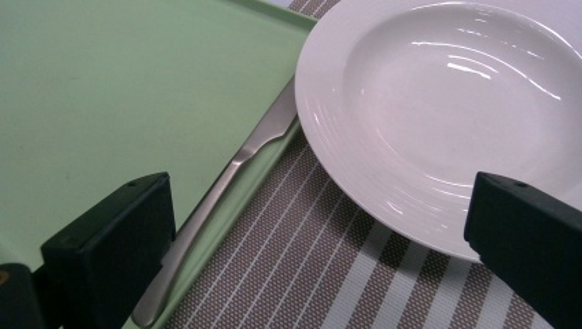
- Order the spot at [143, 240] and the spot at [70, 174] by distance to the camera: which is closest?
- the spot at [143, 240]
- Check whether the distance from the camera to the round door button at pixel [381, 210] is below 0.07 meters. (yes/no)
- not in this picture
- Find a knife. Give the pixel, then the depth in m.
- [212, 199], 0.19 meters
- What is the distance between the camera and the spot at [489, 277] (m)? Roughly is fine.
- 0.16 meters
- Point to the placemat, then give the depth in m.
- [330, 273], 0.17 meters
